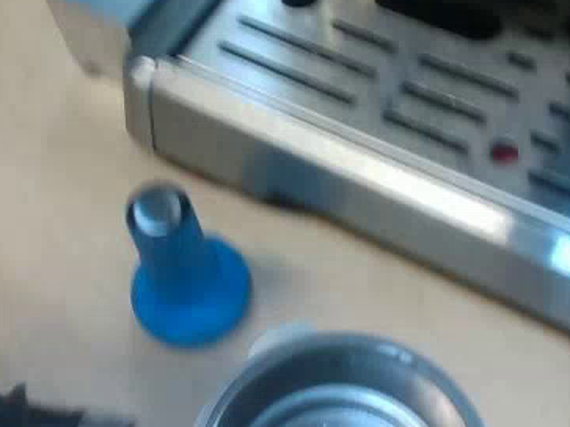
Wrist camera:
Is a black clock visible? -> no
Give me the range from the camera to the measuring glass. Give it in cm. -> not visible
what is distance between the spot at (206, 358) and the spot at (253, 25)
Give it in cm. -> 14.2 cm
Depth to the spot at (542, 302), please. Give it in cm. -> 35.9 cm
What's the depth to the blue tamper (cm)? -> 37.0 cm
